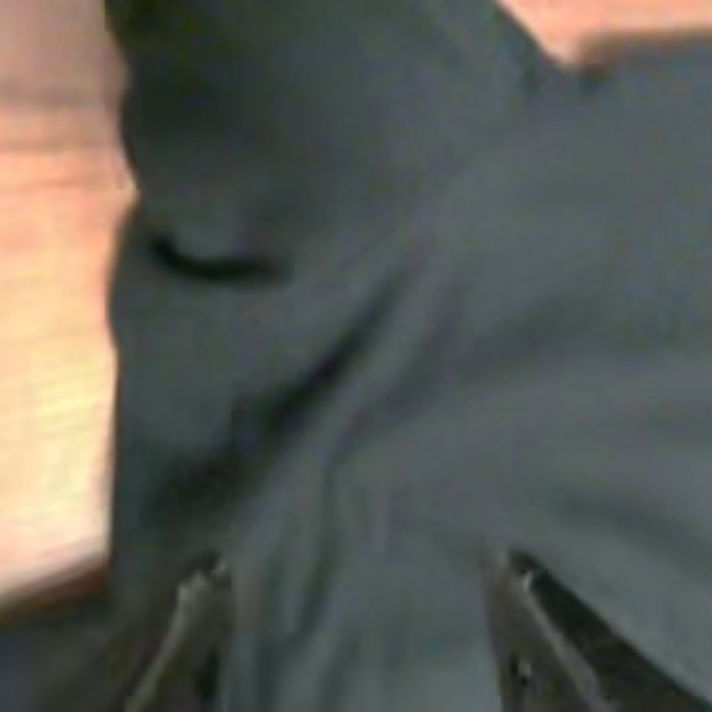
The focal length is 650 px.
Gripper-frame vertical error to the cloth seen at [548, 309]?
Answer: 2.3 centimetres down.
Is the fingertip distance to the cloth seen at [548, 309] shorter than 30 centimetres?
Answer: Yes.
